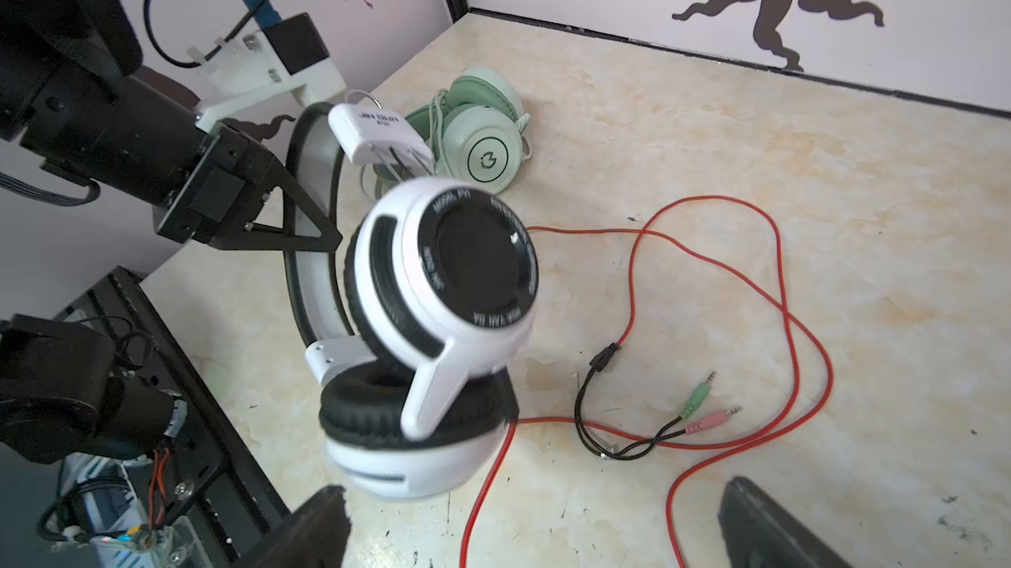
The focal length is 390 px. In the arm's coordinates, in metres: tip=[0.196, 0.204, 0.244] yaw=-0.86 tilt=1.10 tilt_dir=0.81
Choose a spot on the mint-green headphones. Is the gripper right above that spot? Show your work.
Mint-green headphones: at (482, 139)
Spot straight below the gripper: (594, 551)
Gap right in the image ≈ -0.080 m
Gap up in the image ≈ 0.356 m
Image right, in the arm's axes = (cos(yaw), sin(yaw)) = (cos(-0.86), sin(-0.86)) = (0.652, -0.758)
Image up, in the arm's axes = (-sin(yaw), cos(yaw)) = (0.758, 0.652)
Move = gap right × image right + gap up × image up = -0.080 × (0.652, -0.758) + 0.356 × (0.758, 0.652) = (0.218, 0.293) m
Goal = tip + move = (0.196, 0.204) + (0.218, 0.293) = (0.414, 0.497) m
Length of the move = √(0.218² + 0.293²) = 0.365 m
Lined up (within 0.02 m)? 0.365 ≥ 0.02, so no
